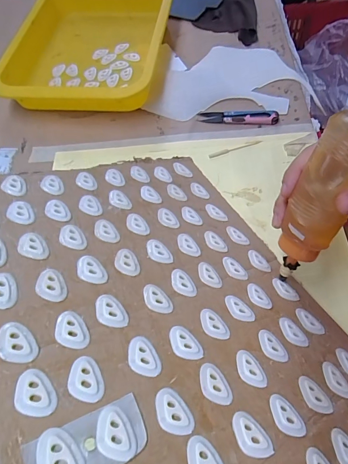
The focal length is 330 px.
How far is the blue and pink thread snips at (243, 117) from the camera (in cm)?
42.1
